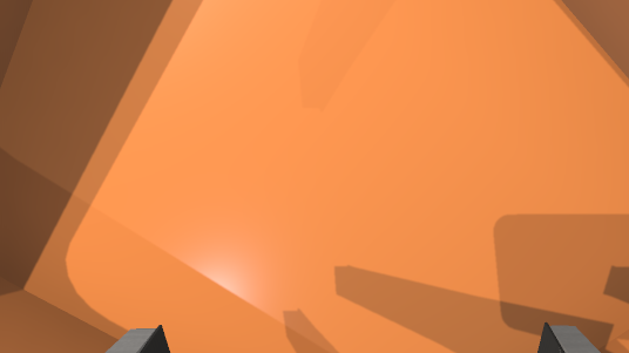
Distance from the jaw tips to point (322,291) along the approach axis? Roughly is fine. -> Approx. 6 centimeters.
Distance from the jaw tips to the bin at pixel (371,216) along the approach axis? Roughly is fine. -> Approx. 6 centimeters.
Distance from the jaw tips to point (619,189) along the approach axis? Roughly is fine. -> Approx. 5 centimeters.
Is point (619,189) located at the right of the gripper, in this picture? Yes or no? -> yes
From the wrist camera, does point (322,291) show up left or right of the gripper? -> Point (322,291)? left.
